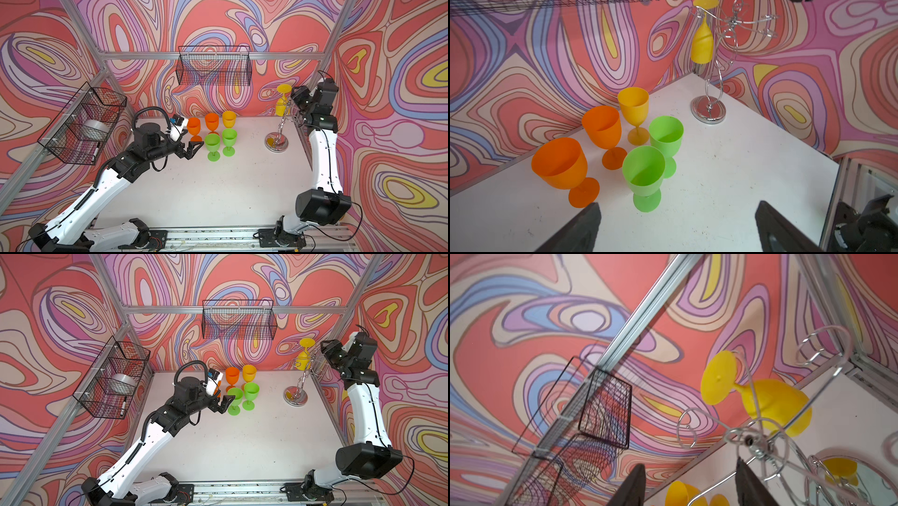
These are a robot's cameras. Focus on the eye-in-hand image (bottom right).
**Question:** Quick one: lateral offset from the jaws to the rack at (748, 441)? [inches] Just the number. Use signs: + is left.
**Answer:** -2.4

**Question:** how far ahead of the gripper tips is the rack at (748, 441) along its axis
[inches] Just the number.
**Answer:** 2.5

